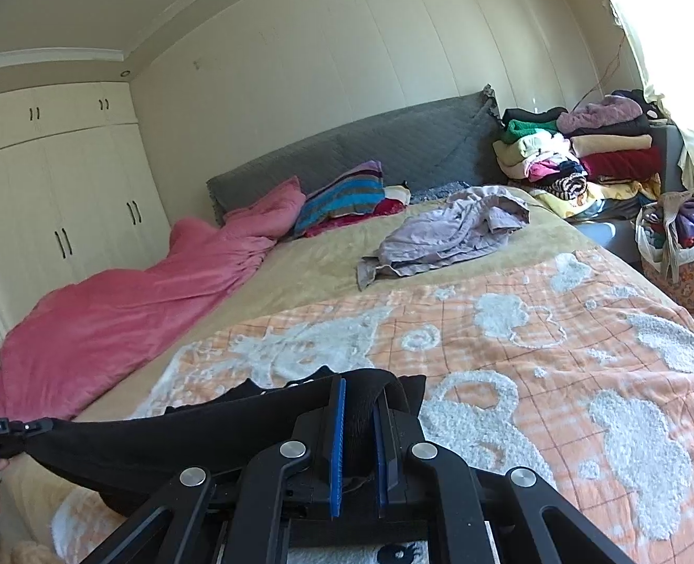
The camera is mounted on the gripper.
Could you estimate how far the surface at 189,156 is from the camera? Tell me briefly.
The depth is 2.486m.

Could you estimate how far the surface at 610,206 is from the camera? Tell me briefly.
The depth is 1.141m.

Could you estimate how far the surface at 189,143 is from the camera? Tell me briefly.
The depth is 2.443m.

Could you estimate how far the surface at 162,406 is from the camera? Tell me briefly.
The depth is 0.517m.

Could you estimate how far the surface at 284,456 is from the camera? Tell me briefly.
The depth is 0.072m.

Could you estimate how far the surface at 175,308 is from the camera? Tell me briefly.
The depth is 0.947m.

